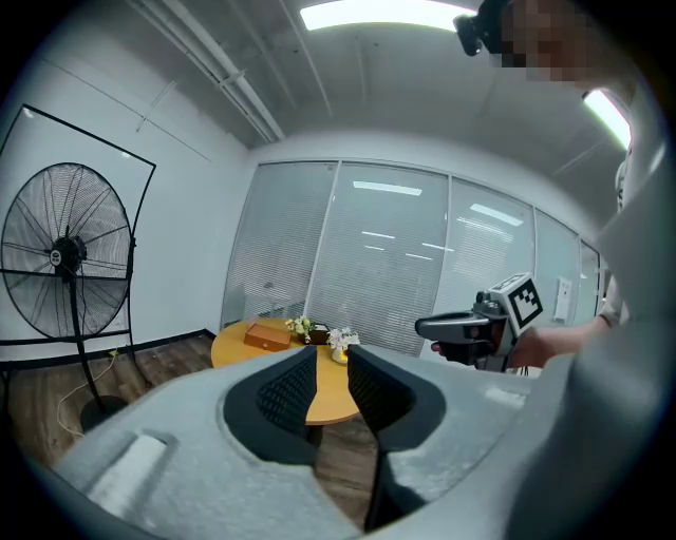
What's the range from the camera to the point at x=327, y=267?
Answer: 1.48 meters
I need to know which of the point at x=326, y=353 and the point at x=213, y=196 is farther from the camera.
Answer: The point at x=213, y=196
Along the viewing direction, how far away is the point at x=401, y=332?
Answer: 1.28 meters
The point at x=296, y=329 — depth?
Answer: 0.96 meters
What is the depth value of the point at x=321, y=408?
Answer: 0.49 meters
